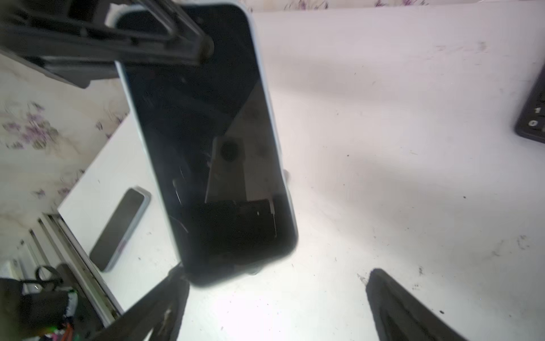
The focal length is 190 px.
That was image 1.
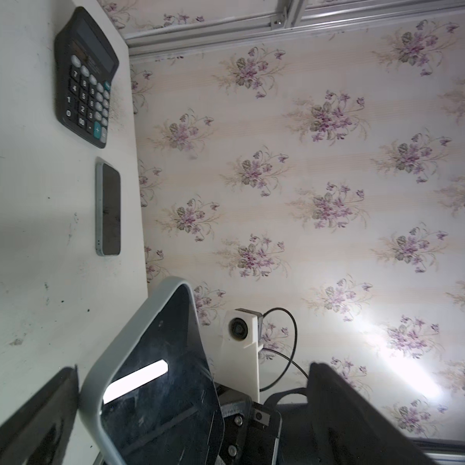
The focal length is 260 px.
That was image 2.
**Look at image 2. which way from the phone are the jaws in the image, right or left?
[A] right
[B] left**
[A] right

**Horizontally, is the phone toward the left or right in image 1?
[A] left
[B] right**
[A] left

